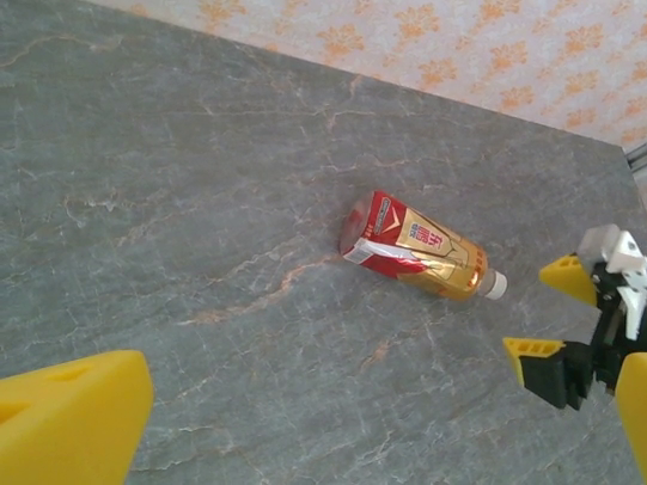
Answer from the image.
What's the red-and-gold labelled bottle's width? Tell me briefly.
The width across the red-and-gold labelled bottle works out to 65 mm.

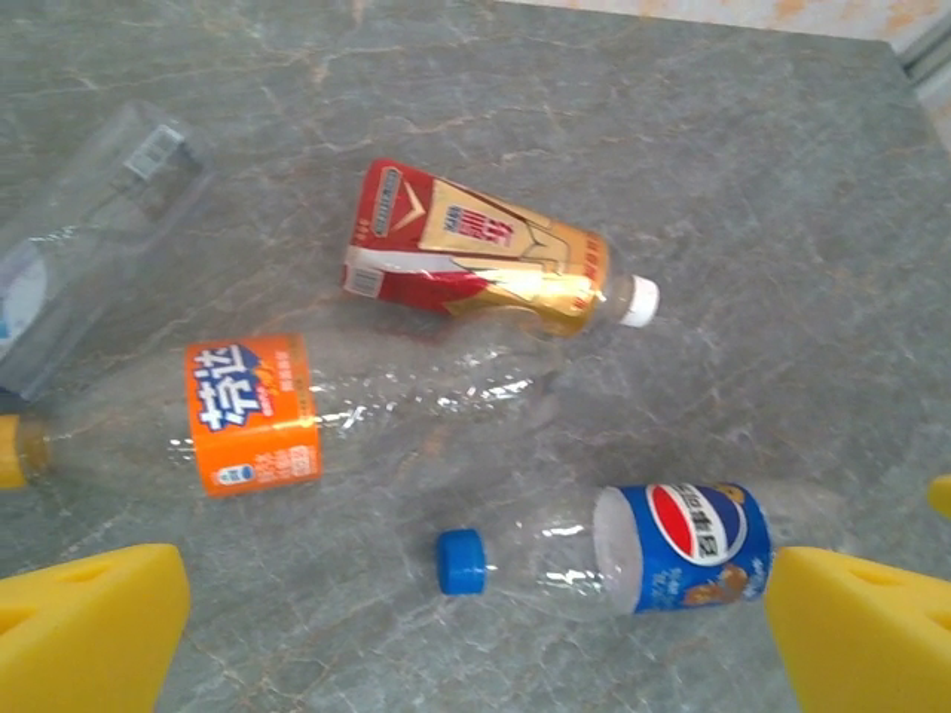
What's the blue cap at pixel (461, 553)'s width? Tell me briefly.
The width across the blue cap at pixel (461, 553) works out to 23 mm.

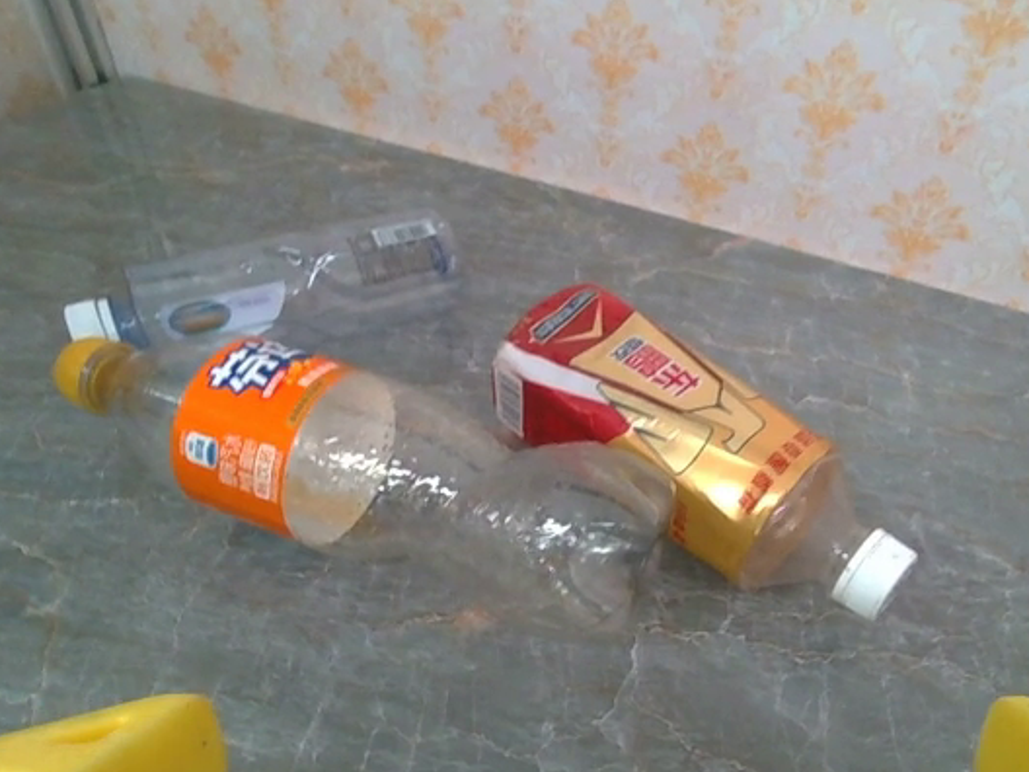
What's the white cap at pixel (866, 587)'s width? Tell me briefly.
The width across the white cap at pixel (866, 587) works out to 17 mm.

